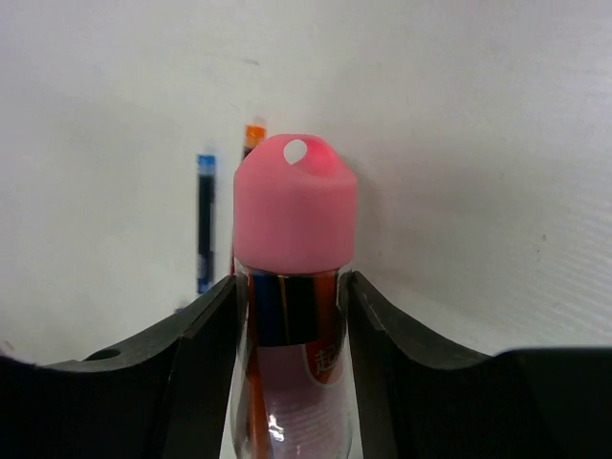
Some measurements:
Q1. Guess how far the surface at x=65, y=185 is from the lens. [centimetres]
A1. About 32 centimetres

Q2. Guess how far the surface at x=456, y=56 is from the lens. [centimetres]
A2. About 14 centimetres

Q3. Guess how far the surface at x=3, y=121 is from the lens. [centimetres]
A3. About 38 centimetres

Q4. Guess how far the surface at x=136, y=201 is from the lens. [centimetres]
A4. About 27 centimetres

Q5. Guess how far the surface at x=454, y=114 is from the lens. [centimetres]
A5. About 14 centimetres

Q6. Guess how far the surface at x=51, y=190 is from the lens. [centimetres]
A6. About 34 centimetres

